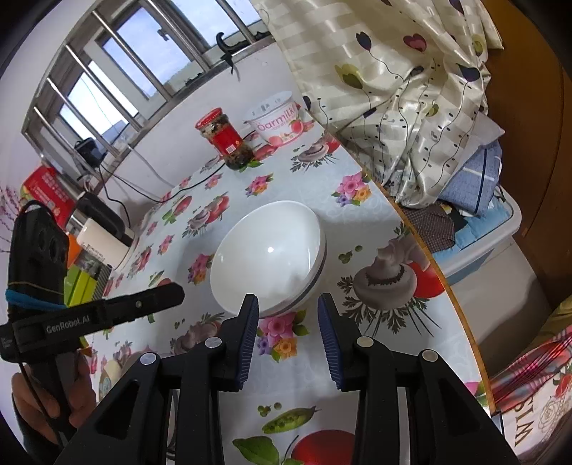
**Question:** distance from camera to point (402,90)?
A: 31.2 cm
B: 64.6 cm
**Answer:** A: 31.2 cm

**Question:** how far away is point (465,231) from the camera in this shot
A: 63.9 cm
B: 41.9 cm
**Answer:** B: 41.9 cm

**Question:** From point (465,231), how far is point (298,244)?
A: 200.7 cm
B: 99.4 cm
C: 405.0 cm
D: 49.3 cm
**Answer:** D: 49.3 cm

